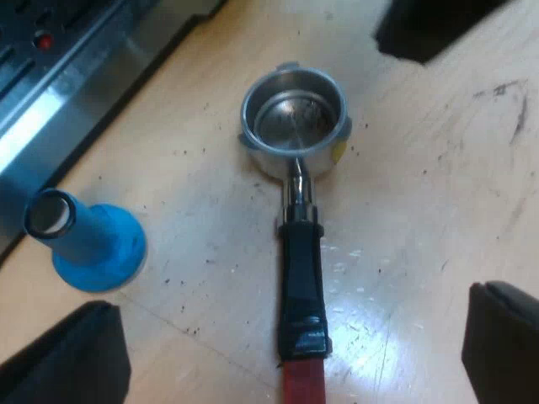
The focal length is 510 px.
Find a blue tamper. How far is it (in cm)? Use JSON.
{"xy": [93, 244], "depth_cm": 25.4}
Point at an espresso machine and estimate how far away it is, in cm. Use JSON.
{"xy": [77, 77], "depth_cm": 27.6}
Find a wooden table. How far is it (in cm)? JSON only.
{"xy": [438, 185], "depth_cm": 30.5}
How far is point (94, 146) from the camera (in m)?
0.317
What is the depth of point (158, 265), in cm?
29.1
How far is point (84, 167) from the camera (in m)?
0.313
